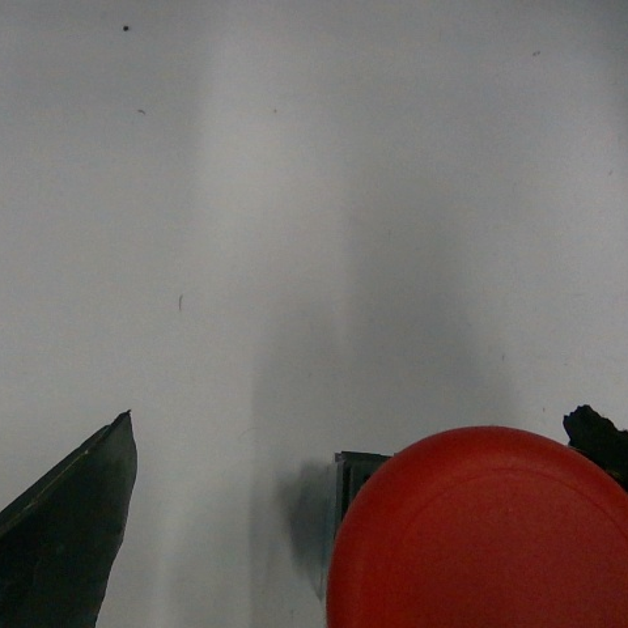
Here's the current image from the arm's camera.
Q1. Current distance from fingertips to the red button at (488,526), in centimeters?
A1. approx. 4.0 cm

